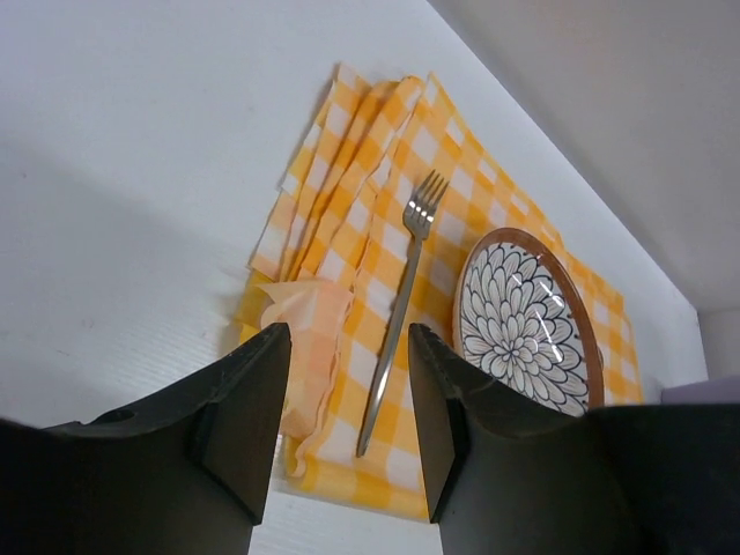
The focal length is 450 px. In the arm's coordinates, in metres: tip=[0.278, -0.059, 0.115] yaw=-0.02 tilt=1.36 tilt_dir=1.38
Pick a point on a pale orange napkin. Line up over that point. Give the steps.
Pale orange napkin: pixel (303, 347)
Going straight down, the gripper lands at: (224, 385)
Gap right in the image ≈ 0.031 m
Gap up in the image ≈ 0.020 m
Image right, in the arm's axes = (cos(yaw), sin(yaw)) = (cos(-0.02), sin(-0.02)) = (1.000, -0.020)
Image up, in the arm's axes = (-sin(yaw), cos(yaw)) = (0.020, 1.000)
Move = gap right × image right + gap up × image up = 0.031 × (1.000, -0.020) + 0.020 × (0.020, 1.000) = (0.031, 0.019) m
New position = tip + move = (0.278, -0.059) + (0.031, 0.019) = (0.309, -0.040) m
Distance to move = √(0.031² + 0.019²) = 0.036 m
Already lined up (within 0.02 m)? 0.036 ≥ 0.02, so no
